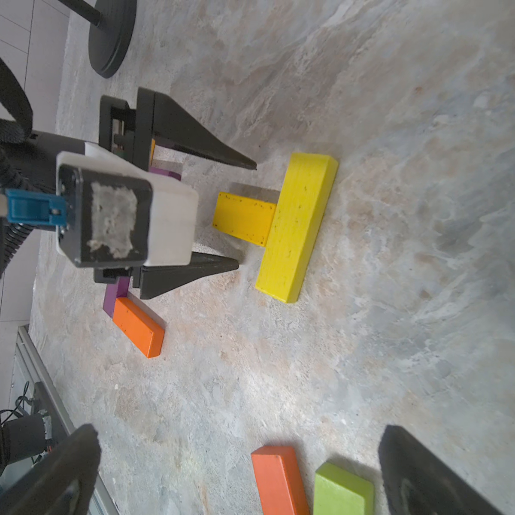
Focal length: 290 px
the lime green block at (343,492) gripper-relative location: 5.9 centimetres right, 9.0 centimetres down, 3.3 centimetres forward
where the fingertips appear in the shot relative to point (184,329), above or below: below
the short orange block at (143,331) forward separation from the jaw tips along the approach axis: 18.8 centimetres
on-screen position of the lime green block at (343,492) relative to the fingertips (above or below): below
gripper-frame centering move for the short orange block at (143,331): 10.4 centimetres left, 10.3 centimetres down
